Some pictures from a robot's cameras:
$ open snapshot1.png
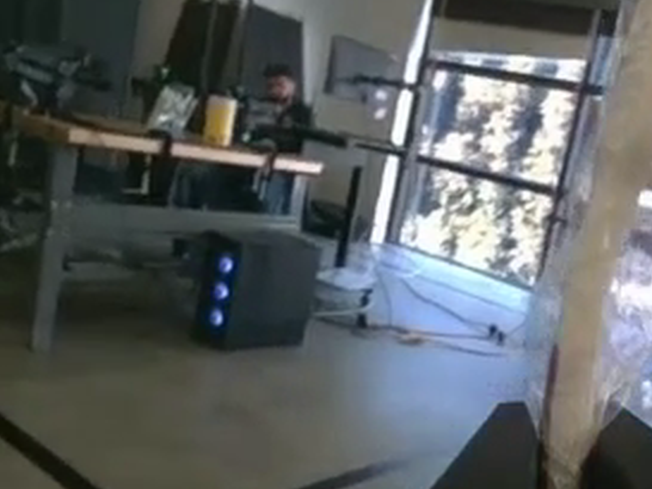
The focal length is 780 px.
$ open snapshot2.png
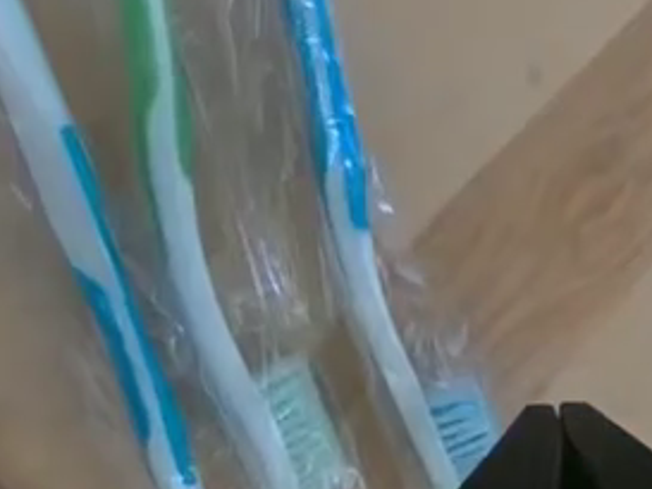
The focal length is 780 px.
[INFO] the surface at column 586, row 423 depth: 0.09 m
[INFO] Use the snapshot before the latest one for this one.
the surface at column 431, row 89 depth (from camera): 5.29 m
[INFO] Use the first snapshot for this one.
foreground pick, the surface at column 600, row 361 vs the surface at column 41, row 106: The surface at column 600, row 361
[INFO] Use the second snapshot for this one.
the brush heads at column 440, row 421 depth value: 0.16 m
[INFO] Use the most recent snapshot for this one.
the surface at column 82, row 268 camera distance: 0.13 m
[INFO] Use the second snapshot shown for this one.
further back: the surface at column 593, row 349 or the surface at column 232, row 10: The surface at column 593, row 349
